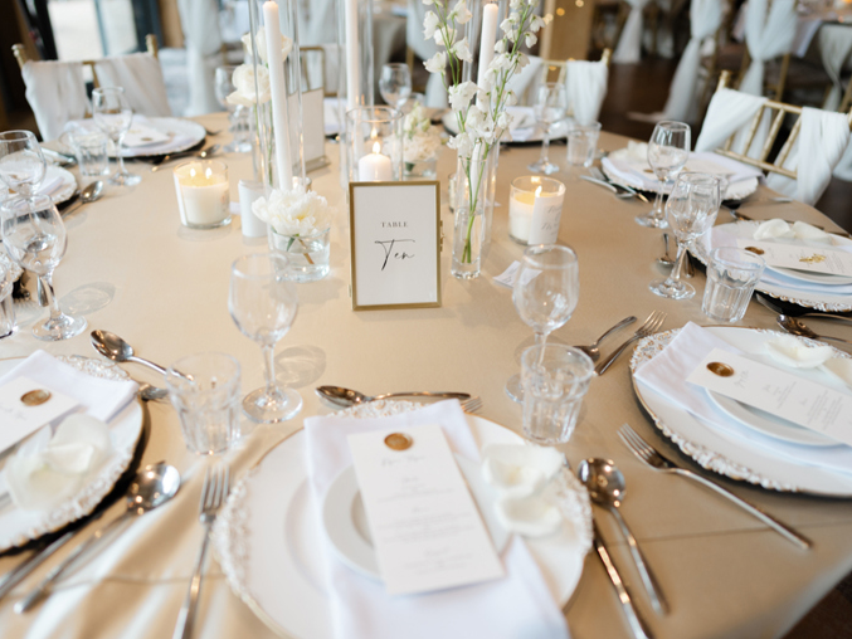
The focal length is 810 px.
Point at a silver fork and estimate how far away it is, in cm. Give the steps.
Location: (673, 468)
Edges: (618, 433), (812, 544)
Apparent span = √((812 - 618)² + (544 - 433)²) = 224 px
True span ≈ 20.8 cm
Depth = focal length × true span / apparent span = 810 × 20.8 / 224 = 75.2 cm
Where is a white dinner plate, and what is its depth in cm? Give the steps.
Location: (358, 528)
Edges: (324, 527), (493, 503)
Apparent span = √((493 - 324)² + (527 - 503)²) = 171 px
True span ≈ 13.6 cm
Depth = focal length × true span / apparent span = 810 × 13.6 / 171 = 64.4 cm
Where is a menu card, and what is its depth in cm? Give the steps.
Location: (420, 512)
Edges: (380, 430), (457, 585)
Apparent span = √((457 - 380)² + (585 - 430)²) = 173 px
True span ≈ 13.8 cm
Depth = focal length × true span / apparent span = 810 × 13.8 / 173 = 64.6 cm
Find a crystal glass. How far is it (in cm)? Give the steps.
Location: (264, 326)
Edges: (258, 254), (274, 422)
Apparent span = √((274 - 258)² + (422 - 254)²) = 169 px
True span ≈ 16.0 cm
Depth = focal length × true span / apparent span = 810 × 16.0 / 169 = 76.7 cm
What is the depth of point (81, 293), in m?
1.00
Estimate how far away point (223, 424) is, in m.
0.73
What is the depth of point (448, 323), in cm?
95.9
